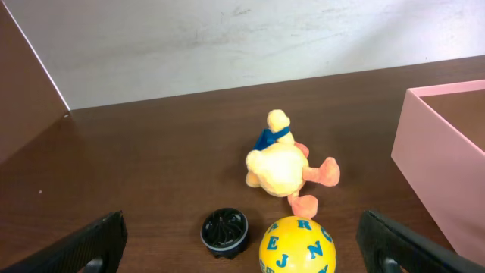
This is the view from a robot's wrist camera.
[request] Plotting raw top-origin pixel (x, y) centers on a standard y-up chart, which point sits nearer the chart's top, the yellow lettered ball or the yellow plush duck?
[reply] the yellow lettered ball
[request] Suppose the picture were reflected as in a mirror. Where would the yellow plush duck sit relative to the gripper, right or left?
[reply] left
